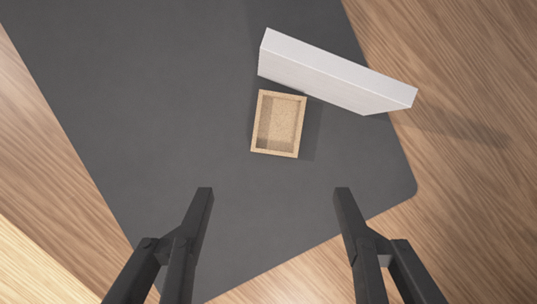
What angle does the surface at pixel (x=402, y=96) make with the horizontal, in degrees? 0
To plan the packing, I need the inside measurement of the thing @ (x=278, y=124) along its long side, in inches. 3
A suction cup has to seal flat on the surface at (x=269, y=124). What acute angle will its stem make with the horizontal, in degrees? 90
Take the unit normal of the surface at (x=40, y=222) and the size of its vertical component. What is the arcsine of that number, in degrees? 90
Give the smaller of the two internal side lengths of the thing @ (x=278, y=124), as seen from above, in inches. 2
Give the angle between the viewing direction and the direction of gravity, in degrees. 6
